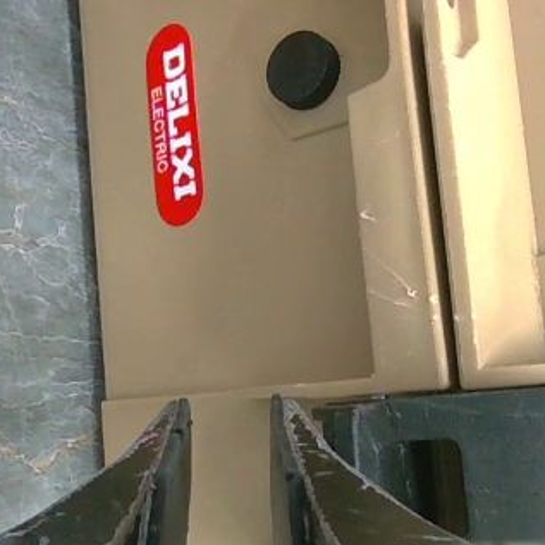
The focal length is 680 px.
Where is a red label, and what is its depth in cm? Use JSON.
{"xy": [169, 67], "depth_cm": 25.9}
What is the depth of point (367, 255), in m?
0.175
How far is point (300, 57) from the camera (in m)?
0.209
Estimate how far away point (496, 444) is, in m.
0.149
